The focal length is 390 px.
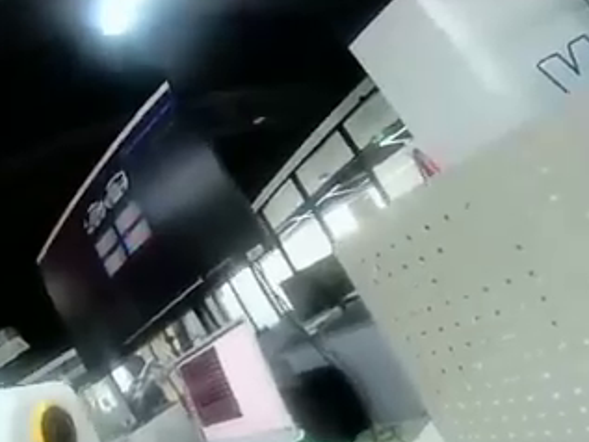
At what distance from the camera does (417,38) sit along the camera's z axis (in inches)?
101.80

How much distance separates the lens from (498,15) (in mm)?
2210

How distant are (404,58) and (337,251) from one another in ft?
8.767

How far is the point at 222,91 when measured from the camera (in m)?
3.018

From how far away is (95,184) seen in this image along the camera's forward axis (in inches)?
28.50

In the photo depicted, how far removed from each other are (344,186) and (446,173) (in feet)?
14.022

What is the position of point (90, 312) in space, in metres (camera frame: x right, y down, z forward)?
(-0.456, 0.180, 0.770)

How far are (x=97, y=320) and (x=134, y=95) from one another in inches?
87.06

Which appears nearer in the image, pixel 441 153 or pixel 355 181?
pixel 441 153

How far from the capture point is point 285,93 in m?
3.465

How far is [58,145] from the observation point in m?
2.519

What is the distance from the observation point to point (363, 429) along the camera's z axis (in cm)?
242.5

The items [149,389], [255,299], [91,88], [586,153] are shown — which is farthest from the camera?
[255,299]

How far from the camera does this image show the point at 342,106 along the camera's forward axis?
4163 millimetres

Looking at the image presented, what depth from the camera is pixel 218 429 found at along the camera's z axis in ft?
2.572

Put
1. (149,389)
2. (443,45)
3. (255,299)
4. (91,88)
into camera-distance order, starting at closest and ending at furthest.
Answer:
(91,88) → (443,45) → (149,389) → (255,299)

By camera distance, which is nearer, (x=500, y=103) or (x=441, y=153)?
(x=500, y=103)

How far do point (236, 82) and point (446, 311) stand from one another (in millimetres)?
2950

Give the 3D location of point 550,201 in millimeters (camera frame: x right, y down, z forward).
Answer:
(197, -25, 262)

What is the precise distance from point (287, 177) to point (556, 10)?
3907mm

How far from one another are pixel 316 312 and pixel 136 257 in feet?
8.010

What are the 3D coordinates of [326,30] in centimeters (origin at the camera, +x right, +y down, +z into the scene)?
(21.1, -150.0, 280.7)

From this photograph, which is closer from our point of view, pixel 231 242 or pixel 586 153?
pixel 586 153
